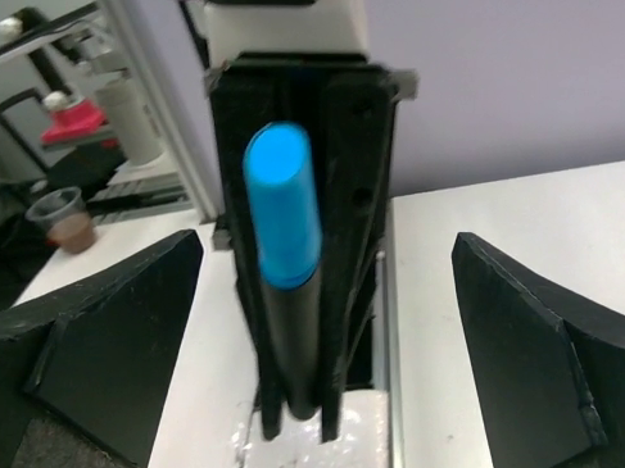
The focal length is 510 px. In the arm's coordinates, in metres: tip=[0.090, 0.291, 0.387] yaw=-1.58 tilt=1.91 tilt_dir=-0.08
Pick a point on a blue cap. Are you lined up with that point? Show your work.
Blue cap: pixel (279, 178)
Spot straight below the gripper: (323, 243)
Error right in the image ≈ -0.001 m
Error up in the image ≈ -0.021 m (as if seen from straight overhead; perspective puts the point's pixel above the landing spot)
Image right, in the arm's axes = (cos(yaw), sin(yaw)) = (cos(-1.58), sin(-1.58)) = (-0.009, -1.000)
Image up, in the arm's axes = (-sin(yaw), cos(yaw)) = (1.000, -0.009)
Move = error right * image right + error up * image up = -0.001 * (-0.009, -1.000) + (-0.021) * (1.000, -0.009) = (-0.021, 0.001) m
Target = tip + move = (0.090, 0.291) + (-0.021, 0.001) = (0.069, 0.292) m
Distance to move = sqrt((-0.021)^2 + 0.001^2) = 0.021 m
Lined up (within 0.02 m)? 0.021 >= 0.02, so no
